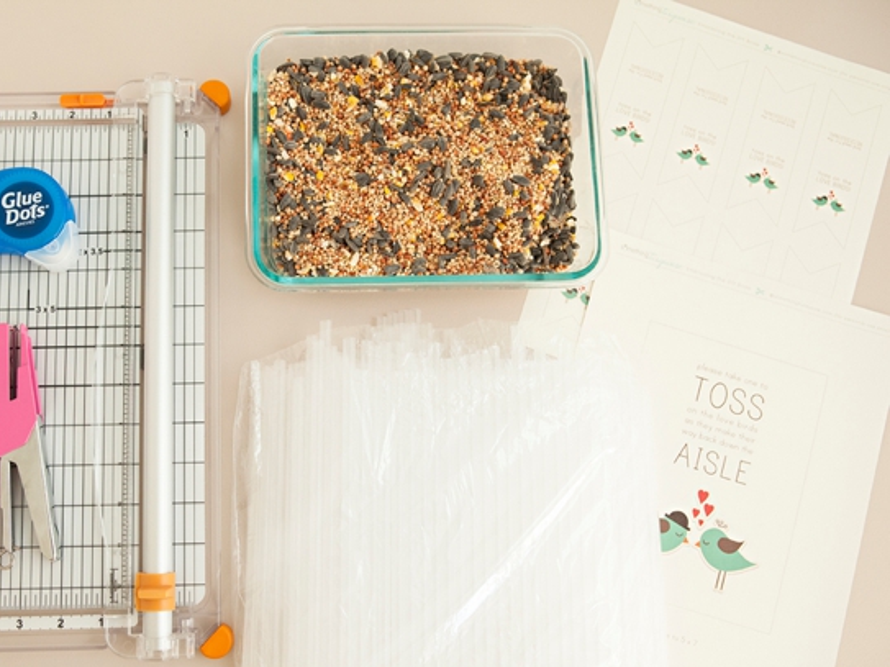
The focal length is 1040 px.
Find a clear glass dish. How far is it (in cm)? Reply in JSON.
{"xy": [438, 45], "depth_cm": 66.9}
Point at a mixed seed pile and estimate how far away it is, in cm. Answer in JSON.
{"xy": [420, 167], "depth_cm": 64.5}
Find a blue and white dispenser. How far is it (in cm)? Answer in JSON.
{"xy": [17, 218], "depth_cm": 62.7}
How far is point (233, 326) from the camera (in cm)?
66.6
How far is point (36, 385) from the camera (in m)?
0.636
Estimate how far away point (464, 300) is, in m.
0.671
